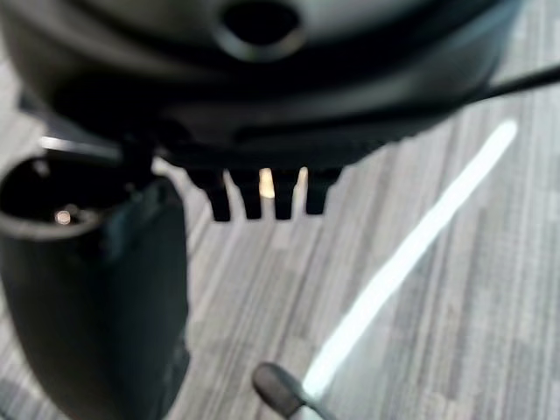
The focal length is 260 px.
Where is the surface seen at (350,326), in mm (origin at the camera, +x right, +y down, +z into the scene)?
(157, 237, 585)

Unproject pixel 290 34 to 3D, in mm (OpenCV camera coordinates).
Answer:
(2, -31, 45)

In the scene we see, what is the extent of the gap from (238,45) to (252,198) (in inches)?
3.82

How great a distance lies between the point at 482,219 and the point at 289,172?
69.5 cm

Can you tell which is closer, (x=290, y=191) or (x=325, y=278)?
(x=290, y=191)

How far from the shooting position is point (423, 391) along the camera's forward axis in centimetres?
52.7

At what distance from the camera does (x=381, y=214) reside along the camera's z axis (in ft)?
2.17

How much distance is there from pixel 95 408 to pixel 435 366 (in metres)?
0.64

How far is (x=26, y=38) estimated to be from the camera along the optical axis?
4.3cm

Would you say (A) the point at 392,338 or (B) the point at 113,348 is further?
(A) the point at 392,338

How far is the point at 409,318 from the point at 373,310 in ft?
0.25

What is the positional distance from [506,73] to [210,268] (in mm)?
957

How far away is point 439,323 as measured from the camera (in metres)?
0.56

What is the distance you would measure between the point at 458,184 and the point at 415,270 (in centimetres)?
24.9

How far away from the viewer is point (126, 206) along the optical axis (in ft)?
0.21

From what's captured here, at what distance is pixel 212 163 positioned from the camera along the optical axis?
7.0 cm

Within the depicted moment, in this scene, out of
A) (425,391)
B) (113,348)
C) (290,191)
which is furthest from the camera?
(425,391)

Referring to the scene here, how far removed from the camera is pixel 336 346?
576 millimetres

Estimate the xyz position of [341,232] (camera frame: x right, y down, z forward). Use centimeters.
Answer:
(15.7, 3.2, 66.5)

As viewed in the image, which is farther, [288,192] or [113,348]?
[288,192]

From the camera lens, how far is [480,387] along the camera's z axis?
513mm

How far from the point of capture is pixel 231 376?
1.934ft

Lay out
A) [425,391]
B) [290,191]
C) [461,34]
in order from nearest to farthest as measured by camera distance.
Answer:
1. [461,34]
2. [290,191]
3. [425,391]
